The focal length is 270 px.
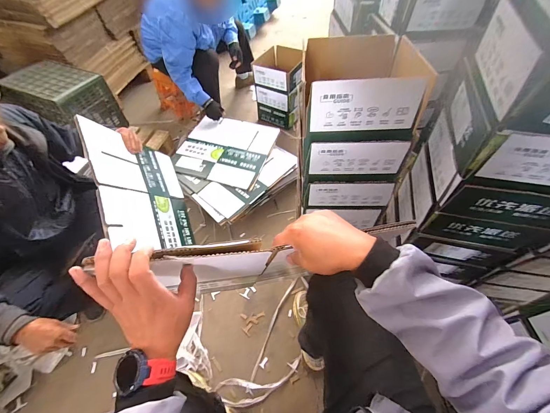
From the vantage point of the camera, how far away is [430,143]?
30.53 inches

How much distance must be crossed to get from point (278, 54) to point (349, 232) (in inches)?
71.17

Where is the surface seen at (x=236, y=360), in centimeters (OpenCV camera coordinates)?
(-15.0, 60.2, 103.3)

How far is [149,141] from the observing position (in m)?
1.512

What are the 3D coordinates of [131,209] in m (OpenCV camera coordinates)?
(-0.496, 0.011, 0.915)

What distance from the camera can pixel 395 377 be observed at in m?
0.538

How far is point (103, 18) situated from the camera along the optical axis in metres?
1.844

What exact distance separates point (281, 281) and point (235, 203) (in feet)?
1.412

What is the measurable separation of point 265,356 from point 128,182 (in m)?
0.839

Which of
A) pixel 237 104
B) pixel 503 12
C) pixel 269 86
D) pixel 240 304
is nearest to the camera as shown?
pixel 503 12

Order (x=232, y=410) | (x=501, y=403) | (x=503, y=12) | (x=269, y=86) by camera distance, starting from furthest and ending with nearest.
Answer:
(x=269, y=86) > (x=232, y=410) > (x=503, y=12) > (x=501, y=403)

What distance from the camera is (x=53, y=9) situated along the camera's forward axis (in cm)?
148.5

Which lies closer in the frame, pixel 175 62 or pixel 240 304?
pixel 240 304

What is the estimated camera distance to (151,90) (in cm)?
230.0

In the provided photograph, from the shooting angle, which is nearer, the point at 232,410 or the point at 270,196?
the point at 232,410

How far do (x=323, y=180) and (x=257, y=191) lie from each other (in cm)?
68.0

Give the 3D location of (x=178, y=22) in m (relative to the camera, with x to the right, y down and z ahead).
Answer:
(-0.488, -0.929, 1.340)

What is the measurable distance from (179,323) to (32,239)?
88.8cm

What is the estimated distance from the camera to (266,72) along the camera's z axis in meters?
1.621

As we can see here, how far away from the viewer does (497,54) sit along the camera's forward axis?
49.8 cm

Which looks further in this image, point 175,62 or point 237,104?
point 237,104

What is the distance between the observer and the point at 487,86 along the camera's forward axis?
1.680 feet

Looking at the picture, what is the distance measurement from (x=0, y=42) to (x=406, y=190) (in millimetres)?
2600
